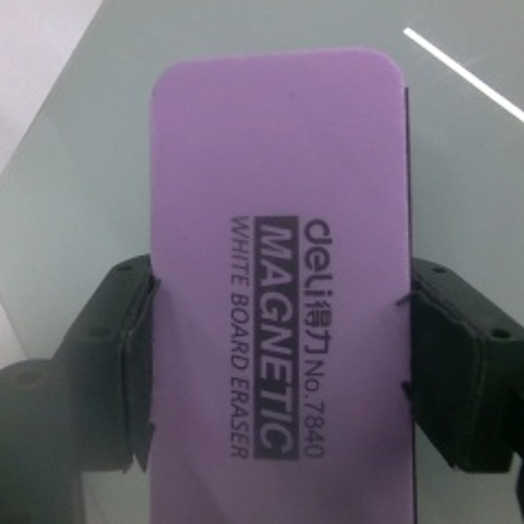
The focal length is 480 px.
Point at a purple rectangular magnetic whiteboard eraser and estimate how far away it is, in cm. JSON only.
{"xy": [282, 450], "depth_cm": 7.9}
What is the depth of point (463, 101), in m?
0.111
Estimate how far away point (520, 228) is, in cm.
10.4
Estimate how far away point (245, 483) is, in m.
0.080
